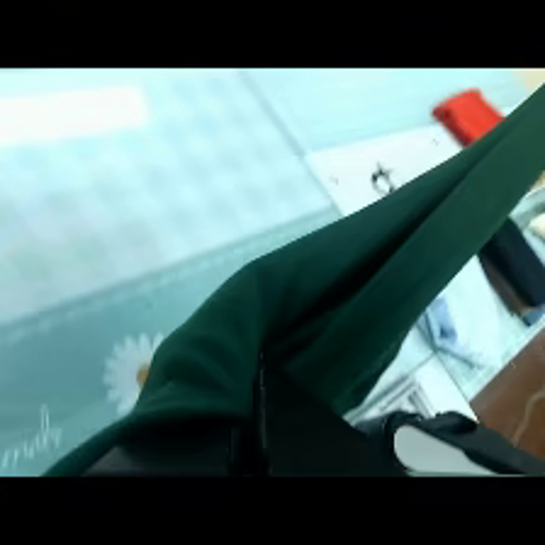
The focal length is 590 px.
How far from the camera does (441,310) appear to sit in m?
0.983

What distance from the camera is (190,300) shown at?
0.756m

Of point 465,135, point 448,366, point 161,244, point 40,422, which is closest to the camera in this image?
point 40,422

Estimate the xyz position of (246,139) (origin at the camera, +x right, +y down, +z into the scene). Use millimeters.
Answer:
(-12, -231, 949)

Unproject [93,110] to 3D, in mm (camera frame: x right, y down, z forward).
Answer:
(-225, -241, 820)

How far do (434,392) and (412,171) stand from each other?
0.451m

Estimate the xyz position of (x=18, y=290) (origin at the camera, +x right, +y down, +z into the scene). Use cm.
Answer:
(-26.1, 1.0, 64.7)

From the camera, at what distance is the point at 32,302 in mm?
649

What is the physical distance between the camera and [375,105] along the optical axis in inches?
46.38

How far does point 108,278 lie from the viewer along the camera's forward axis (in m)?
0.710

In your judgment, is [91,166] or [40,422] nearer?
[40,422]

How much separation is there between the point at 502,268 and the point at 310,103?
19.39 inches

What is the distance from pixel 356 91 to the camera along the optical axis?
116.4 centimetres

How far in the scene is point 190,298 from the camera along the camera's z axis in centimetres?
75.8

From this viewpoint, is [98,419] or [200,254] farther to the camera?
[200,254]

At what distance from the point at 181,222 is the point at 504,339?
64.5 cm

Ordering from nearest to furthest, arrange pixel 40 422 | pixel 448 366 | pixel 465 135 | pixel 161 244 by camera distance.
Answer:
pixel 40 422 < pixel 161 244 < pixel 448 366 < pixel 465 135

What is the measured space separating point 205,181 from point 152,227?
0.432 feet

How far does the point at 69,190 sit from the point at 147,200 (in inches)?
4.10

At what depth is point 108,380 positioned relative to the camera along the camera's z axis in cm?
65.4

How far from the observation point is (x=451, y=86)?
54.22 inches

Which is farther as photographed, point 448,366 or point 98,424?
point 448,366

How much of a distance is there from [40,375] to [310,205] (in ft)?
1.683
